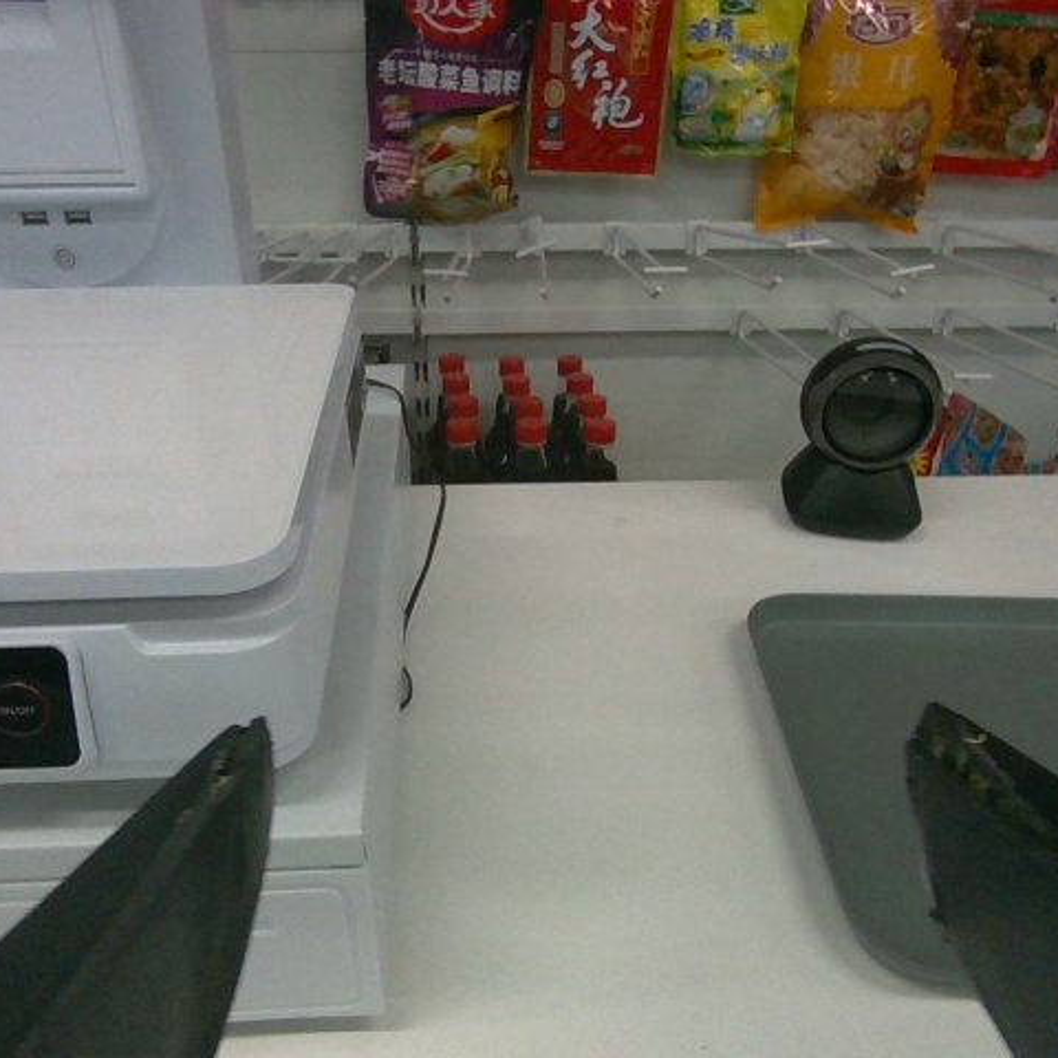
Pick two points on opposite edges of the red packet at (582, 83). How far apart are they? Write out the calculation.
Physical size ≈ 14.0 cm
Edges: (531, 80), (663, 90)
Size in pixels = √((663 - 531)² + (90 - 80)²) = 132 px
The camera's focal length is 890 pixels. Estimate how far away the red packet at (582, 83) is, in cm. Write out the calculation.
Distance = focal length · physical size / size in pixels = 890 · 14.0 / 132 = 94.4 cm
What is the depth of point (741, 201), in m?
1.039
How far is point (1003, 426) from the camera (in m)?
0.911
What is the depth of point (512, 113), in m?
0.927
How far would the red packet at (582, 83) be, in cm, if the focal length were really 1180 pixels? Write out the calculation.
Distance = focal length · physical size / size in pixels = 1180 · 14.0 / 132 = 125.2 cm
